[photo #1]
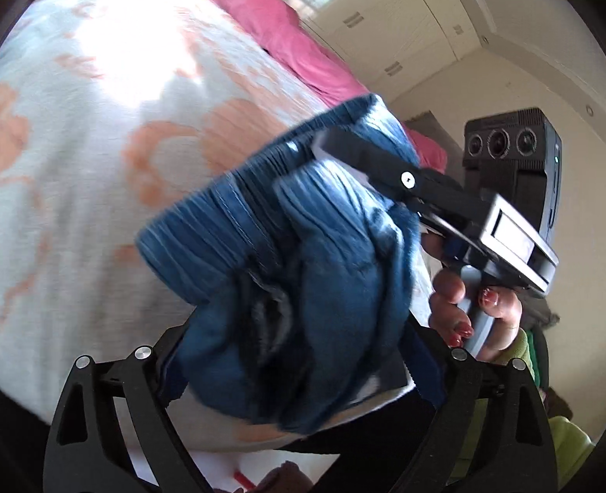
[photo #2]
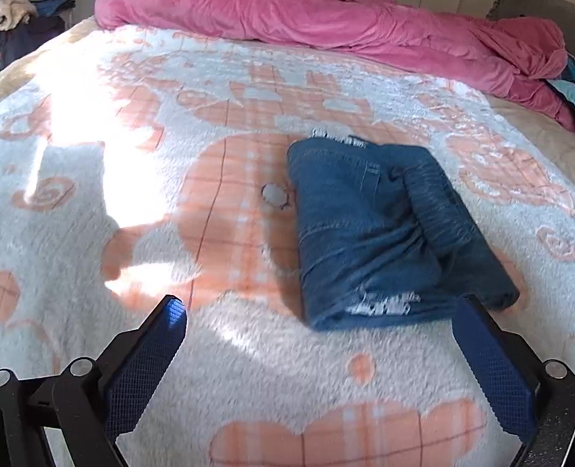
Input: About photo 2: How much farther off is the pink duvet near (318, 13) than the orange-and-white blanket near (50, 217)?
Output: 48.2 centimetres
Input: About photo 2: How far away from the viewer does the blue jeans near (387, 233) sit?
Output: 22.3 centimetres
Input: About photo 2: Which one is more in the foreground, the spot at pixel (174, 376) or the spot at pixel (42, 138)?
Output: The spot at pixel (174, 376)
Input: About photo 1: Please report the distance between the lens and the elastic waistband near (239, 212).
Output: 9.5 centimetres
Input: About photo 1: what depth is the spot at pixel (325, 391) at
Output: 9.3 centimetres
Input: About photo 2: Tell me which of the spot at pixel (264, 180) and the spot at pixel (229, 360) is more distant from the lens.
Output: The spot at pixel (264, 180)
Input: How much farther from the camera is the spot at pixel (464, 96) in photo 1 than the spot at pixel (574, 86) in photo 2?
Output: 102.2 centimetres
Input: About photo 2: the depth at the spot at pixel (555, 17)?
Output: 108.9 centimetres
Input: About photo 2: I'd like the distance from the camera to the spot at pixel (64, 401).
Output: 5.5 centimetres
